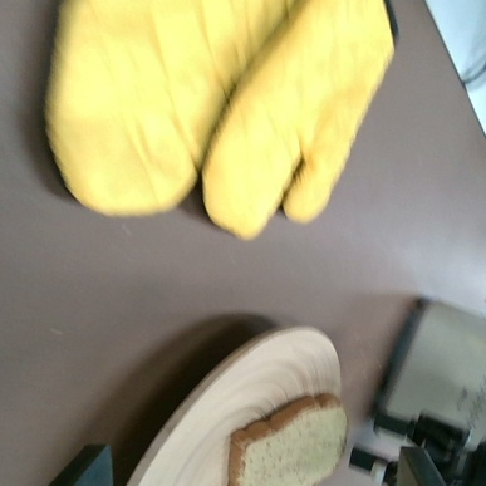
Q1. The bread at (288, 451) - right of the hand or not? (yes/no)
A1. Yes.

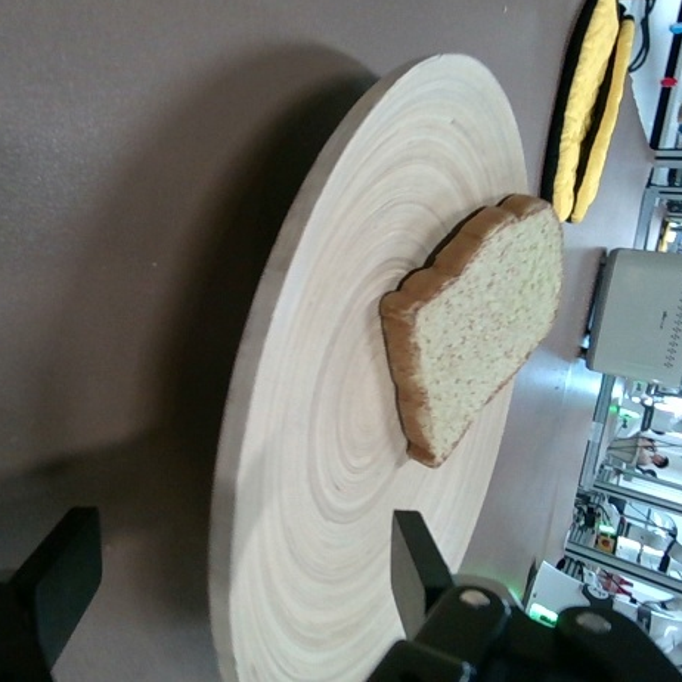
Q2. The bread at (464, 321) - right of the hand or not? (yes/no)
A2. Yes.

